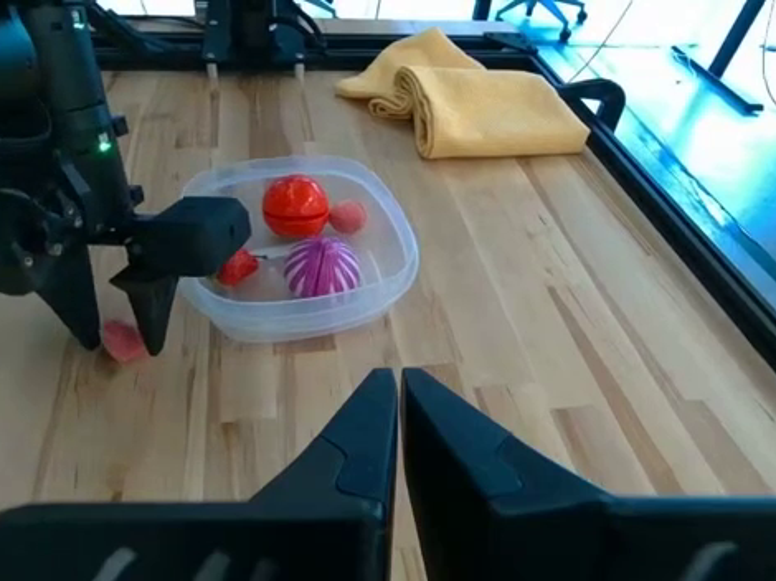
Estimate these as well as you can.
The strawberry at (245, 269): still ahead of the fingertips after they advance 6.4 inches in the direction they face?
Yes.

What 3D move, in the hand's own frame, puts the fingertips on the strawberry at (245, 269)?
8.9 centimetres left; 6.1 centimetres down; 28.0 centimetres forward.

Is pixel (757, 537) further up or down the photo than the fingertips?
Down.

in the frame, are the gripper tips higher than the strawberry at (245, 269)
No.

